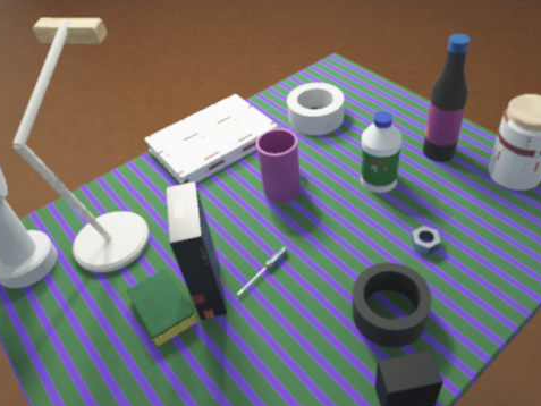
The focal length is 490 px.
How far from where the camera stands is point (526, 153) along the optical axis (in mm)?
751

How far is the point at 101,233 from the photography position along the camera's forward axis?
0.787m

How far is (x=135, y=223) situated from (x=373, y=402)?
47.0 centimetres

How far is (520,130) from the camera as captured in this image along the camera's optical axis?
73.4 centimetres

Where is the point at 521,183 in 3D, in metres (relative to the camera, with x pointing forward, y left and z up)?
(0.796, -0.421, 0.033)

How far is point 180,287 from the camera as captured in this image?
0.756 meters

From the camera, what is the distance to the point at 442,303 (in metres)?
0.686

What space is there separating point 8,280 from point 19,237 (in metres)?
0.072

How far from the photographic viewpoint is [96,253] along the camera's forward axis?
79.8cm

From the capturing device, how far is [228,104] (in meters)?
1.023

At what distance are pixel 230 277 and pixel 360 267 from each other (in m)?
0.199

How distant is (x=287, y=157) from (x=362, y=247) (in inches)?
7.38

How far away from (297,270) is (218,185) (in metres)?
0.244

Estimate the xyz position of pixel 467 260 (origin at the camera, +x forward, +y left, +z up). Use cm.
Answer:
(73.1, -30.1, -8.7)

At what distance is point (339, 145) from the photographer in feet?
3.093

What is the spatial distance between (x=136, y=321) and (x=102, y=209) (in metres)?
0.255

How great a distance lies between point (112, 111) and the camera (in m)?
2.742

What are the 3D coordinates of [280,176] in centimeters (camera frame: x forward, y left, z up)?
(80.8, -1.7, 4.4)
